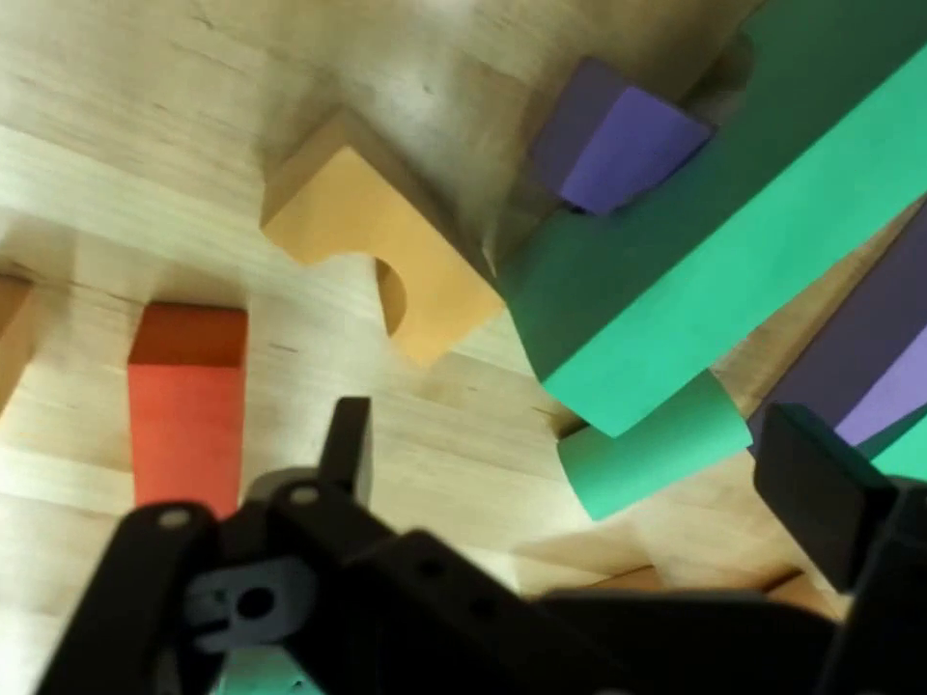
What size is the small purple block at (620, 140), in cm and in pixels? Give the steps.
Actual span ≈ 3.8 cm
Edge pixels: (579, 210), (648, 93)
Span in pixels = √((648 − 579)² + (210 − 93)²) = 136 px
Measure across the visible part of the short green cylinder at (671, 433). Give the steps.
Actual span ≈ 7.4 cm
Edge pixels: (570, 485), (733, 403)
Span in pixels = √((733 − 570)² + (485 − 403)²) = 182 px
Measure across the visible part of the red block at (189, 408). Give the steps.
Actual span ≈ 3.6 cm
Edge pixels: (129, 406), (243, 411)
Span in pixels = √((243 − 129)² + (411 − 406)²) = 114 px
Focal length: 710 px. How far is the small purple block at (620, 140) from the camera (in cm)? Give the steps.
Depth = focal length × actual span ÷ span in pixels = 710 × 3.8 ÷ 136 = 19.8 cm
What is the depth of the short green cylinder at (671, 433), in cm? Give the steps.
Depth = focal length × actual span ÷ span in pixels = 710 × 7.4 ÷ 182 = 28.9 cm
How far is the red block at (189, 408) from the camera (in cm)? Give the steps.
Depth = focal length × actual span ÷ span in pixels = 710 × 3.6 ÷ 114 = 22.4 cm
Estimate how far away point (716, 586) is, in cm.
42.2
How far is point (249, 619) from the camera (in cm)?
11.2
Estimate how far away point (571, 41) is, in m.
0.226
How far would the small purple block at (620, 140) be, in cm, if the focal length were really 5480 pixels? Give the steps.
Depth = focal length × actual span ÷ span in pixels = 5480 × 3.8 ÷ 136 = 153.1 cm
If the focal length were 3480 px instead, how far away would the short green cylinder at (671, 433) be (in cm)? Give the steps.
Depth = focal length × actual span ÷ span in pixels = 3480 × 7.4 ÷ 182 = 141.5 cm
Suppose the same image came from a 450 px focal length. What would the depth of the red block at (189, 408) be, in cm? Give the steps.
Depth = focal length × actual span ÷ span in pixels = 450 × 3.6 ÷ 114 = 14.2 cm
